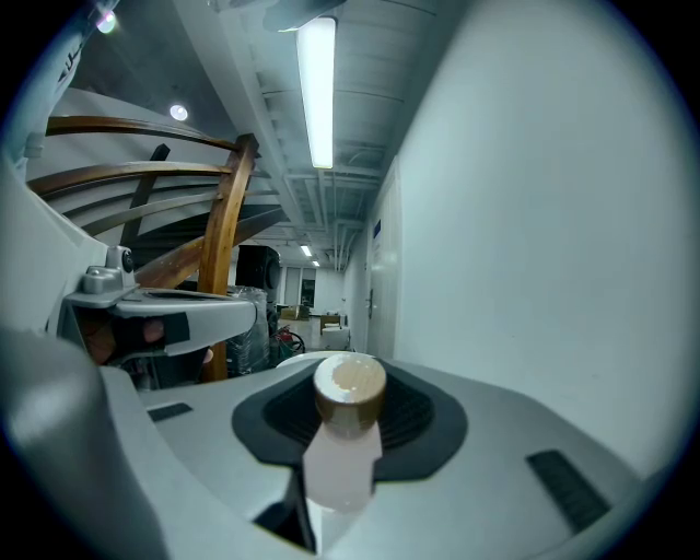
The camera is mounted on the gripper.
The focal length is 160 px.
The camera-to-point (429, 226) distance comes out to 2 feet.
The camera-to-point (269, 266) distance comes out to 7 feet.
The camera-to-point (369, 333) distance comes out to 6 feet.
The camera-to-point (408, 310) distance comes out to 3 feet.
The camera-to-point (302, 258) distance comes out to 12 feet.
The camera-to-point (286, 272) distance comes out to 14 feet.
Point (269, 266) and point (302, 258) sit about 5 feet from each other.
